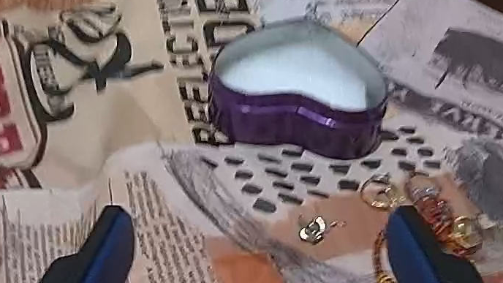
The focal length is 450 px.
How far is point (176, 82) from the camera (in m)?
0.275
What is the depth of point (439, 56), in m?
0.335
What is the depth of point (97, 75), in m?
0.277
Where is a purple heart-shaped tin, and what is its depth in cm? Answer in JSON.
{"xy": [326, 98], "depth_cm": 25.0}
